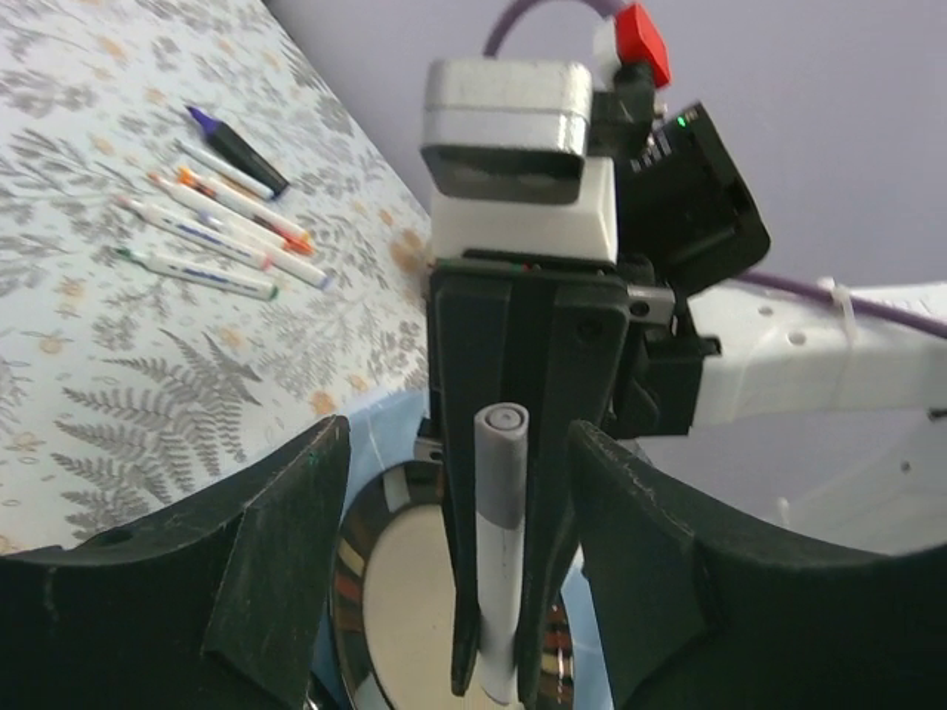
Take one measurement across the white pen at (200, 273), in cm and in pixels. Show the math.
True size ≈ 11.3 cm
Opposite edges: (112, 251), (277, 293)
Size in the image = √((277 − 112)² + (293 − 251)²) = 170 px
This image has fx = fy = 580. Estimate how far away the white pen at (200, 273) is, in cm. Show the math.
Depth = focal length × true size ÷ size in the image = 580 × 11.3 ÷ 170 = 38.6 cm
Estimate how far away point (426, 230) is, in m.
0.677
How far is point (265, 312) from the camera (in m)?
0.433
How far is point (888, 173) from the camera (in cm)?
56.5
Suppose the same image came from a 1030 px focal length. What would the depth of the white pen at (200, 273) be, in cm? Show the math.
Depth = focal length × true size ÷ size in the image = 1030 × 11.3 ÷ 170 = 68.5 cm
